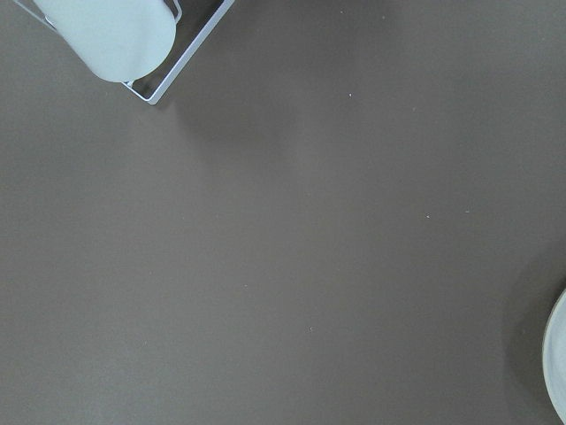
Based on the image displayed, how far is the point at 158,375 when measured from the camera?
1.317 ft

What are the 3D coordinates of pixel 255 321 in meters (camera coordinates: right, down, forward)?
(-0.027, 0.103, 0.395)

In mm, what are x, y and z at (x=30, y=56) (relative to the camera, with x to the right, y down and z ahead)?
(-254, -159, 411)

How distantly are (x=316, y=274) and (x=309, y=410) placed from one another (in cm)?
12.9

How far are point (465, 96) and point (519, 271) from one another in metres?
0.169

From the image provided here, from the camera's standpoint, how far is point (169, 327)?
1.315 ft

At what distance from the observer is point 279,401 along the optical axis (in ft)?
1.290

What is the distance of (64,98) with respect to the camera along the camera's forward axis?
1.340 feet

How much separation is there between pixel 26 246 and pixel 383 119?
0.373m

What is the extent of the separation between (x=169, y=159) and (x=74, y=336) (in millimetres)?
199

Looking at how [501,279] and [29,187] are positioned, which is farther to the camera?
[29,187]

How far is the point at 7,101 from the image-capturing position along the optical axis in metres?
0.413

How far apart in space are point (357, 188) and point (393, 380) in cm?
18.3

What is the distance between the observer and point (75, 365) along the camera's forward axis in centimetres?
40.7

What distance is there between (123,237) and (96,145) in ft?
0.311

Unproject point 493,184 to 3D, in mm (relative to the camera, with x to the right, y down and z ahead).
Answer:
(193, -28, 379)

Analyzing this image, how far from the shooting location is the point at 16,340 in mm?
412

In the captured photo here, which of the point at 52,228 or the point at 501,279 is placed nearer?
the point at 501,279

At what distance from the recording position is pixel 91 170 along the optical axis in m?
0.406

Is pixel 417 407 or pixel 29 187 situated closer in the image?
pixel 417 407

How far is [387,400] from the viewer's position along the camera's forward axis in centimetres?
38.6
